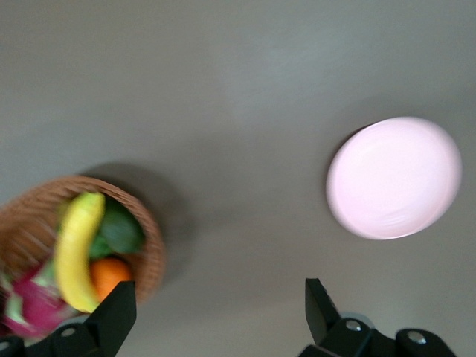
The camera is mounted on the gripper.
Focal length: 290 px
Say the gripper slides left. Does it end up farther from the pink plate at (x=394, y=178)?
A: Yes B: No
Answer: A
Select right or left: where is the banana relative to the pink plate at (x=394, y=178) in the photo?
A: right B: left
Answer: B
Would the fingertips overshoot the banana if the gripper advanced 410 millimetres?
A: No B: Yes
Answer: B
Which vertical direction, in this photo, should the gripper move to close the distance between itself and the pink plate at (x=394, y=178)?
A: down B: up
Answer: B
